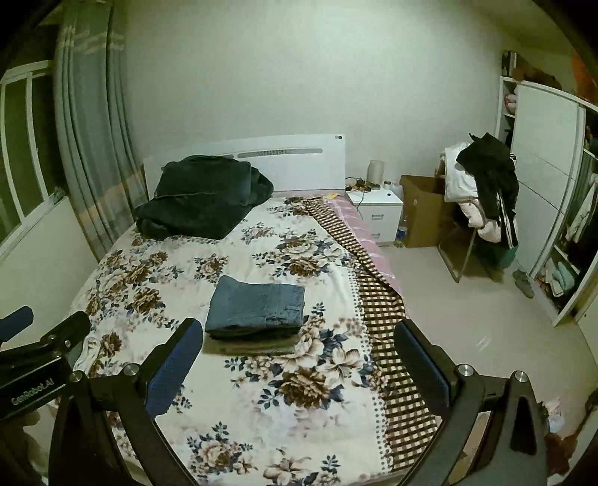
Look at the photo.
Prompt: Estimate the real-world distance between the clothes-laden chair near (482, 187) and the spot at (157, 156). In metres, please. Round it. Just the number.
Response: 2.4

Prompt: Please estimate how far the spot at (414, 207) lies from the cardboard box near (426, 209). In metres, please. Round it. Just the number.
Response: 0.1

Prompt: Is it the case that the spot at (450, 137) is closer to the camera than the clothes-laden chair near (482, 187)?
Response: No.

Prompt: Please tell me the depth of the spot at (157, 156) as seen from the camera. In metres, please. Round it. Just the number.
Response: 1.5

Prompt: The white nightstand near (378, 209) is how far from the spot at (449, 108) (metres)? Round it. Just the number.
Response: 1.2

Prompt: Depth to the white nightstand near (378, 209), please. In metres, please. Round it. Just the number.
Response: 1.5

